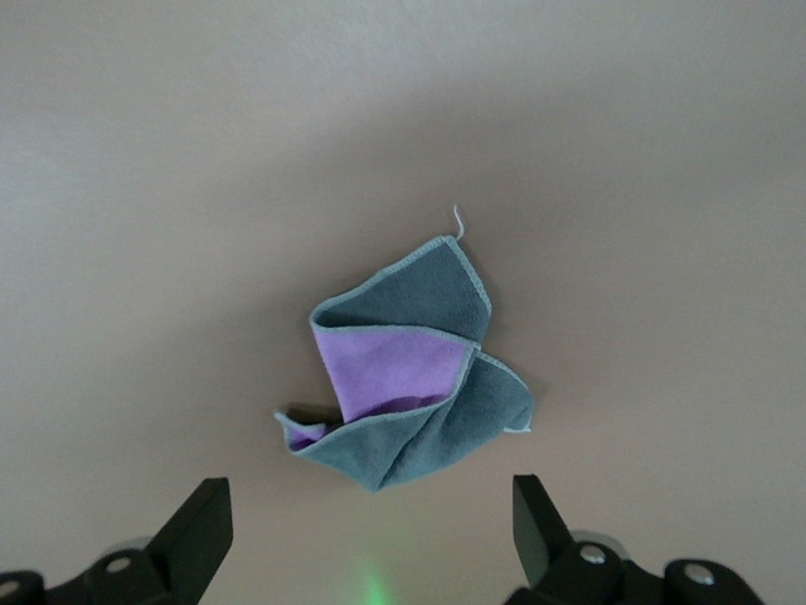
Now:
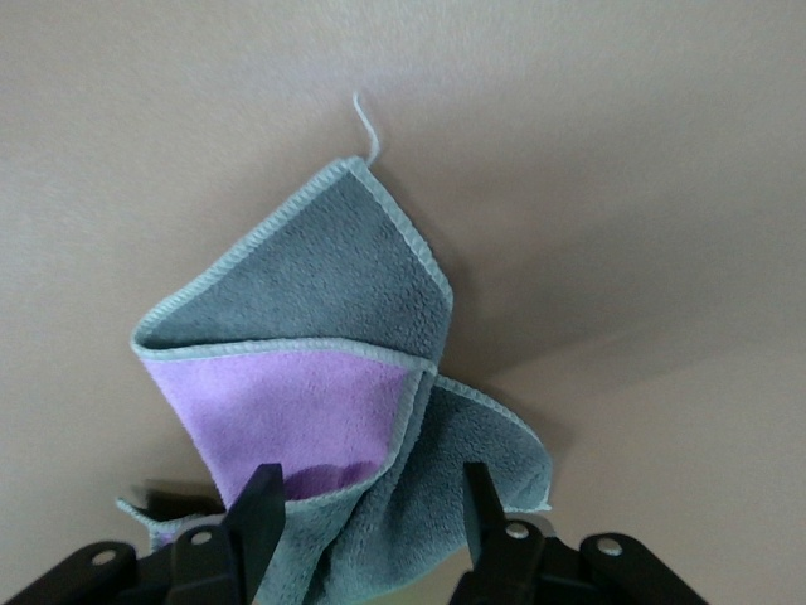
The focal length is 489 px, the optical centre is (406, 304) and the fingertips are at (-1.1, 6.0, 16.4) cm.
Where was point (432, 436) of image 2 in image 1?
[470, 384]
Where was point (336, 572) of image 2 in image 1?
[408, 457]
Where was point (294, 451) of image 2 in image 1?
[389, 388]
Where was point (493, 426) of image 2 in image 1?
[505, 380]
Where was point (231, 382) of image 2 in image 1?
[361, 347]
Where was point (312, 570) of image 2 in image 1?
[397, 454]
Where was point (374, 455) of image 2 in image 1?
[442, 391]
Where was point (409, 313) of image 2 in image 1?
[468, 316]
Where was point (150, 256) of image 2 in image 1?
[325, 276]
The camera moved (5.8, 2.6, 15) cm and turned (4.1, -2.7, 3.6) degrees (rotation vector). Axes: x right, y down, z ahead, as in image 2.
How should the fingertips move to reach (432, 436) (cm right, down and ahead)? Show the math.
Same point in image 1: (470, 384)
Lens distortion: small
With the camera's turn undone = (470, 384) rotated by (-4.1, 2.7, -3.6) degrees = (501, 416)
Parallax in x = 501 - 432 = 69 px
Pixels from centre = 501 - 406 = 95 px
Depth = (focal length * move right - pixels from centre * move ahead) / parallax = (489 * 5.8 - 95 * 15) / 69 = (2836.2 - 1425) / 69 = 1411.2 / 69 = 20.5 cm
Right of the camera = (x - centre x) * depth / focal length = (432 - 406) * 20.5 / 489 = 1.1 cm
Down from the camera = (y - centre y) * depth / focal length = (436 - 304) * 20.5 / 489 = 5.5 cm
From the fingertips = (right, down, depth) - fingertips = (1.1, 5.5, 20.5) - (-1.1, 6.0, 16.4) = (2.2, -0.5, 4.1) cm
Between the fingers? no
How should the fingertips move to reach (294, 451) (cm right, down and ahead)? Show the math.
Same point in image 1: (389, 388)
Lens distortion: small
With the camera's turn undone = (389, 388) rotated by (-4.1, 2.7, -3.6) degrees = (418, 425)
Parallax in x = 418 - 294 = 124 px
Pixels from centre = 418 - 406 = 12 px
Depth = (focal length * move right - pixels from centre * move ahead) / parallax = (489 * 5.8 - 12 * 15) / 124 = (2836.2 - 180) / 124 = 2656.2 / 124 = 21.4 cm
Right of the camera = (x - centre x) * depth / focal length = (294 - 406) * 21.4 / 489 = -4.9 cm
Down from the camera = (y - centre y) * depth / focal length = (451 - 304) * 21.4 / 489 = 6.4 cm
From the fingertips = (right, down, depth) - fingertips = (-4.9, 6.4, 21.4) - (-1.1, 6.0, 16.4) = (-3.8, 0.4, 5.0) cm
Between the fingers? no
